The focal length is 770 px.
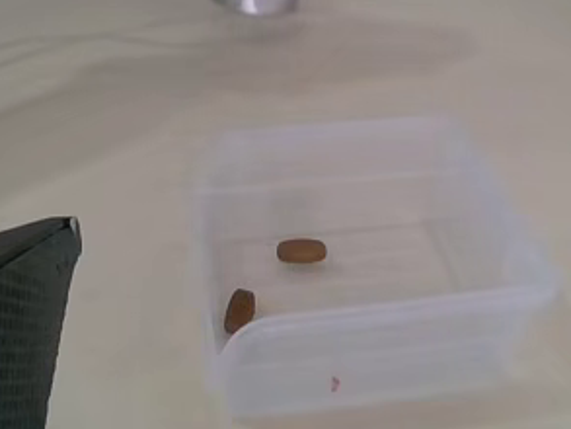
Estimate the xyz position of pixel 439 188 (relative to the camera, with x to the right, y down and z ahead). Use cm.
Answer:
(6.6, -1.2, 32.8)

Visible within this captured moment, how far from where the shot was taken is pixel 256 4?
0.414 m

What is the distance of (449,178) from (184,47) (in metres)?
0.197

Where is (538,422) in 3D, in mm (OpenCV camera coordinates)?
(84, 69, 257)

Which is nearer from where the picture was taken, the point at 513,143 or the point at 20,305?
the point at 20,305

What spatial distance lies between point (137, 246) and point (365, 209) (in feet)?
0.320

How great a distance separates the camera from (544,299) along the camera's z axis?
243 mm

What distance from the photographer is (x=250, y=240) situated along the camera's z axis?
1.051 ft

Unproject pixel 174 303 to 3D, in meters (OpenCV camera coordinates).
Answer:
(-0.043, 0.034, 0.296)

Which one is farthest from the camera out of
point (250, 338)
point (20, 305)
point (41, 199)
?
point (41, 199)

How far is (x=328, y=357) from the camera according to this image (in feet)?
0.791

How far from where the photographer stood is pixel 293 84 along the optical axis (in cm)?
42.0

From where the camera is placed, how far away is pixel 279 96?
411mm

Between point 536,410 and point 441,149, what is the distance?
0.367ft

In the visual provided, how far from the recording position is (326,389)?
0.833 ft

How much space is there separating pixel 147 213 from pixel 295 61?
15.2 centimetres

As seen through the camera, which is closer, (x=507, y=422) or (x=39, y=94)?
(x=507, y=422)

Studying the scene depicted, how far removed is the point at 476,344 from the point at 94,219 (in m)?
0.170

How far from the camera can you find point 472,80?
0.428m

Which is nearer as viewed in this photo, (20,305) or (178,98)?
(20,305)

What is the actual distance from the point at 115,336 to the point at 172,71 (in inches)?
7.53

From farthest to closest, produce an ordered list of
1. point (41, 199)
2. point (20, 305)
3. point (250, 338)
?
point (41, 199) → point (250, 338) → point (20, 305)

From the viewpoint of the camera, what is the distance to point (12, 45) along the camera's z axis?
1.450ft
